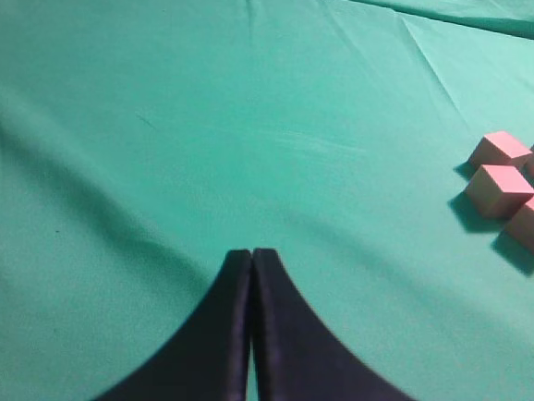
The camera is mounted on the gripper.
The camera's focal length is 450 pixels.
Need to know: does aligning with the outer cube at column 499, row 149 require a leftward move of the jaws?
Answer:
No.
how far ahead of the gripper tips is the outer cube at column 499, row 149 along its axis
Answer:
About 10.0 in along the axis.
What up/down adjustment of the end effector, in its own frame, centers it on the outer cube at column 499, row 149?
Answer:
Go 2.0 in down.
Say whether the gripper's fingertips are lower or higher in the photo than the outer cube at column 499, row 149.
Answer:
The gripper's fingertips are lower in the photo.
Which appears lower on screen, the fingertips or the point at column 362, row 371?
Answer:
In the image, the point at column 362, row 371 appears lower than the fingertips.
